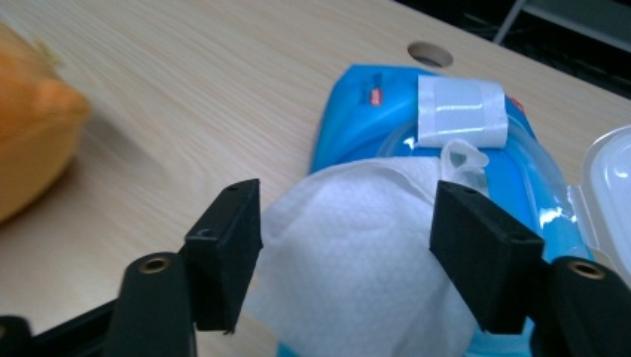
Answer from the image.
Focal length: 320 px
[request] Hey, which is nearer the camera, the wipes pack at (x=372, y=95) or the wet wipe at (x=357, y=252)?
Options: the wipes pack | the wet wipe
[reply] the wet wipe
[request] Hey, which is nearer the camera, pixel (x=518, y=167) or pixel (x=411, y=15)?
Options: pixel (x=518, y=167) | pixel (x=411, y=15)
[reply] pixel (x=518, y=167)
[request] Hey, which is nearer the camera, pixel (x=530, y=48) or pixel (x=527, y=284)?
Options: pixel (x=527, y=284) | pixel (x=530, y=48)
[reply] pixel (x=527, y=284)
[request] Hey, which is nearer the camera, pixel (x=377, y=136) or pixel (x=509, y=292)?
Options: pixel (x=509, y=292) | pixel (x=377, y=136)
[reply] pixel (x=509, y=292)
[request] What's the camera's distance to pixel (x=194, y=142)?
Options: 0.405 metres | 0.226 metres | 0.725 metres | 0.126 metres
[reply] 0.226 metres
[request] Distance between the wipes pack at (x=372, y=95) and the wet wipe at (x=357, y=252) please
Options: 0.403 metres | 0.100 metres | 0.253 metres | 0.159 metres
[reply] 0.100 metres
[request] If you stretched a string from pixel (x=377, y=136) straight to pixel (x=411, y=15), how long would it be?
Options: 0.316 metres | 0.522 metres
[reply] 0.316 metres
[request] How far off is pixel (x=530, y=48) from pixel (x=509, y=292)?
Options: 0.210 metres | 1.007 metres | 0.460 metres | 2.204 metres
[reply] 2.204 metres
